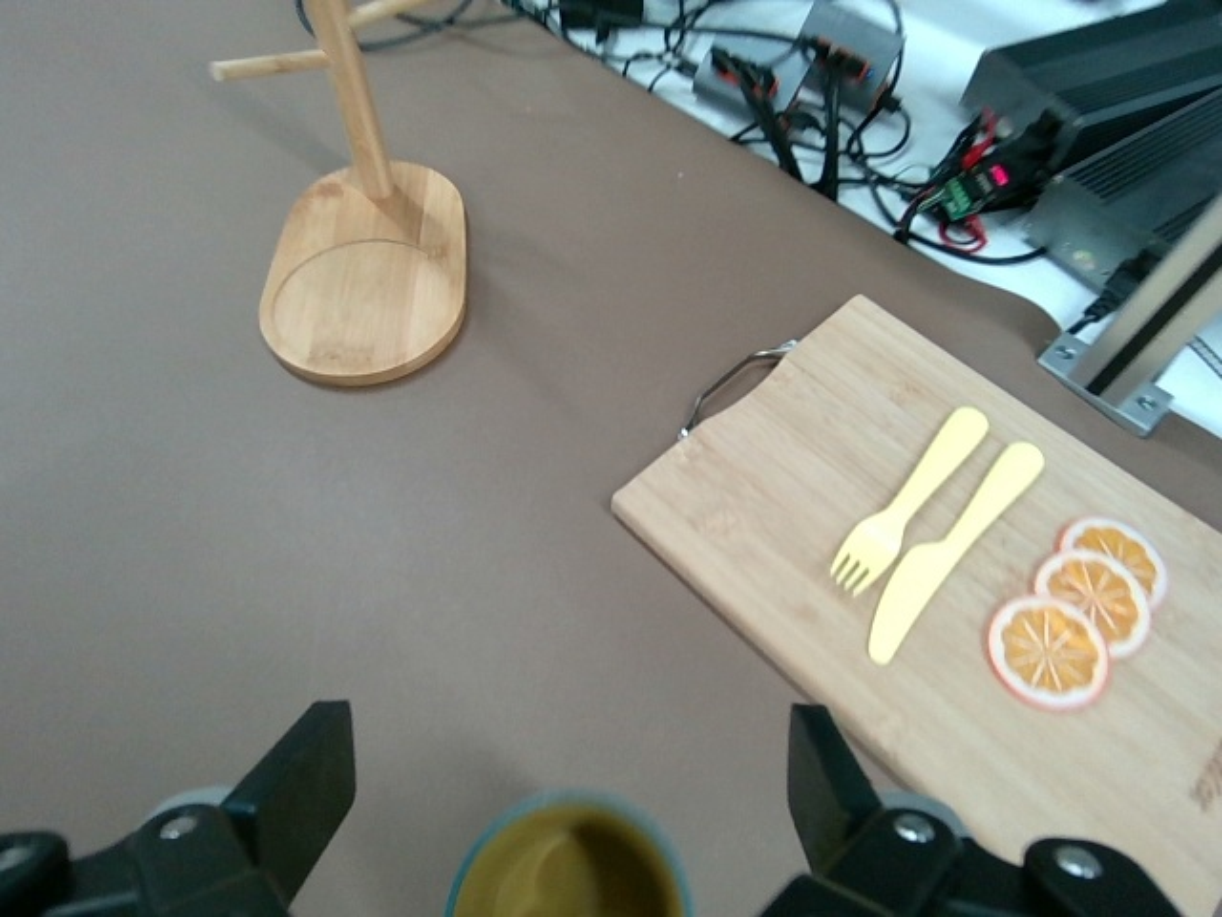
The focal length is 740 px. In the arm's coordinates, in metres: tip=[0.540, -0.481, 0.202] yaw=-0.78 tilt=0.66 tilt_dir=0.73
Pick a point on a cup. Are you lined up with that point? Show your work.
Cup: at (566, 854)
Spot straight below the gripper: (578, 829)
Offset right in the image ≈ -0.004 m
Offset up in the image ≈ -0.008 m
Image right, in the arm's axes = (cos(yaw), sin(yaw)) = (cos(-0.78), sin(-0.78)) = (0.711, -0.703)
Image up, in the arm's axes = (-sin(yaw), cos(yaw)) = (0.703, 0.711)
Move = offset right · image right + offset up · image up = -0.004 · (0.711, -0.703) + (-0.008) · (0.703, 0.711) = (-0.008, -0.003) m
Target = tip + move = (0.540, -0.481) + (-0.008, -0.003) = (0.532, -0.484) m
Distance to move = √((-0.008)² + (-0.003)²) = 0.009 m
Lined up (within 0.02 m)? 0.009 < 0.02, so yes
